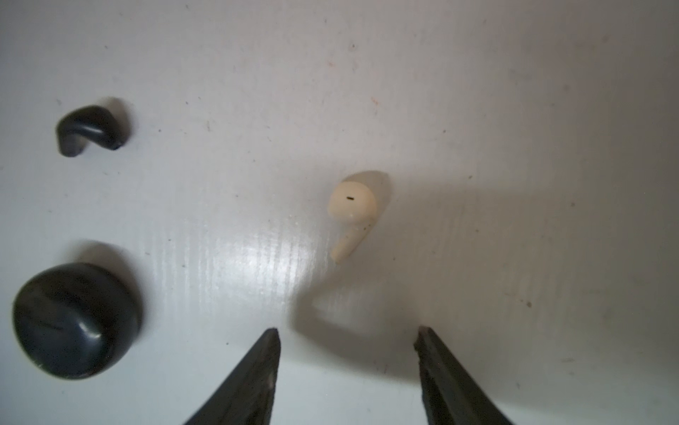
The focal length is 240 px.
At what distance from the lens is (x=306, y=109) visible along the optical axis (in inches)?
3.52

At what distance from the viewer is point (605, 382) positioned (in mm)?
93

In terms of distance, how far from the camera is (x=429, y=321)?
0.10 m

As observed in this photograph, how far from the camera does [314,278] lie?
10.2 centimetres

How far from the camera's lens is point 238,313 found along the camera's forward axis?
0.11 meters

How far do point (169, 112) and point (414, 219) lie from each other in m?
0.10

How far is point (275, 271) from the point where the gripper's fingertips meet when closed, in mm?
40

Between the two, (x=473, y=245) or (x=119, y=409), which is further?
(x=119, y=409)

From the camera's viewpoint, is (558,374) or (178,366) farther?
(178,366)

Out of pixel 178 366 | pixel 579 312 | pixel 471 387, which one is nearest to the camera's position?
pixel 471 387

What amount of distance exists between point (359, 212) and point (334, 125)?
0.105ft

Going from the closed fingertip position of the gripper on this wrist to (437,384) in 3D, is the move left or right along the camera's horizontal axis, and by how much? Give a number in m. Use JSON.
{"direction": "right", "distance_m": 0.026}

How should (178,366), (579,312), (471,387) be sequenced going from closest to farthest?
(471,387), (579,312), (178,366)

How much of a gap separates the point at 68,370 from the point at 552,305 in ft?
0.66

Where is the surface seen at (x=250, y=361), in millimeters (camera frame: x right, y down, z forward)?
(-32, 47, 77)

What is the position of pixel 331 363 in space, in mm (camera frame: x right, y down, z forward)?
(-7, 67, 108)

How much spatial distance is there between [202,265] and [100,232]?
0.165 ft

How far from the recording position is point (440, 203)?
0.09m

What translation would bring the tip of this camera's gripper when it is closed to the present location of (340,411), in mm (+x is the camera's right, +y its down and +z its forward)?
(-3, 40, 17)

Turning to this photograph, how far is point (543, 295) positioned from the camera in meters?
0.09

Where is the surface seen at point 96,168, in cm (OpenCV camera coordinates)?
(-10.9, -1.5, 10.3)

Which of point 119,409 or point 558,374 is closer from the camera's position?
point 558,374

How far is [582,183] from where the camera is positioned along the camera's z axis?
0.08 meters

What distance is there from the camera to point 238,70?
0.09 metres

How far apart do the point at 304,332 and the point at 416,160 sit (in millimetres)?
84

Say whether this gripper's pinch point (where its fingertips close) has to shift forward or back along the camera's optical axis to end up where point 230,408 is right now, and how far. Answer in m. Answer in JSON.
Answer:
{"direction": "back", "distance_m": 0.030}
